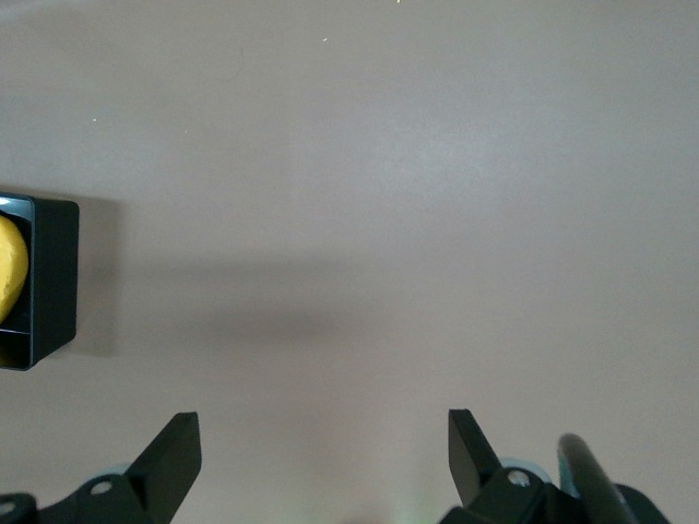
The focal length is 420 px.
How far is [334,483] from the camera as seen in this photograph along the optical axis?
70.7cm

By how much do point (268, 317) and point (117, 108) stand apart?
38.8 centimetres

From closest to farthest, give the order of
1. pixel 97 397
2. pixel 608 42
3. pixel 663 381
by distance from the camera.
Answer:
pixel 608 42, pixel 663 381, pixel 97 397

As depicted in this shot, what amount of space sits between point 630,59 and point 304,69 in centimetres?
45.9

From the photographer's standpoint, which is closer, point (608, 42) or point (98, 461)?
point (608, 42)

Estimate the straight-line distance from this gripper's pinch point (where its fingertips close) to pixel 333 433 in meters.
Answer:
0.57

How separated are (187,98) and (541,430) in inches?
29.63

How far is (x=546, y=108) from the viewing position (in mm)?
600

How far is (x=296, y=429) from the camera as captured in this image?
0.69 meters

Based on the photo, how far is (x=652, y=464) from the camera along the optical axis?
67.5 cm

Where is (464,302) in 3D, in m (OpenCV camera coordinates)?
(0.173, 0.060, 0.649)

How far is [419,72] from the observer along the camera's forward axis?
601 millimetres

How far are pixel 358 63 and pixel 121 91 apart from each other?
1.164ft

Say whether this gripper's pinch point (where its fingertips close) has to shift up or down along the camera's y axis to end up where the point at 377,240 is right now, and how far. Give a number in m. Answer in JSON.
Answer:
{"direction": "up", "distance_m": 0.094}

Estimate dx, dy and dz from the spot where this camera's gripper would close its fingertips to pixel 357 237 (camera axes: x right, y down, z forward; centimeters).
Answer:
(1.9, -9.9, 47.7)

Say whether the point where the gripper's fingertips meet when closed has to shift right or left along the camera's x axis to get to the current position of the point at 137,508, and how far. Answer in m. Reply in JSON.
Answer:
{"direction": "left", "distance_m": 0.038}

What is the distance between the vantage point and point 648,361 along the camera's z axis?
2.131ft

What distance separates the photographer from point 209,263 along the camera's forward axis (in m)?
0.66

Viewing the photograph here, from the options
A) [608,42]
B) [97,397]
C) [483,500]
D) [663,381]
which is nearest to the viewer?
[483,500]

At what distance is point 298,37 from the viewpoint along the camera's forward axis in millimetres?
602

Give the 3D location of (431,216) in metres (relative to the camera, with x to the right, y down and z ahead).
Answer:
(0.119, -0.070, 0.631)

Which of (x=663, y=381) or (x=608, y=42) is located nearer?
(x=608, y=42)

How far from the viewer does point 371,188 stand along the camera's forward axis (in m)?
0.63

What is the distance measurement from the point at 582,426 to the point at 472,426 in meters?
0.67

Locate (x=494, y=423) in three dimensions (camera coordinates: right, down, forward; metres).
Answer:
(0.228, 0.257, 0.677)

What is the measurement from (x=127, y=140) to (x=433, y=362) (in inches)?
22.90

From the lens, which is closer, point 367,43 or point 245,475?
point 367,43
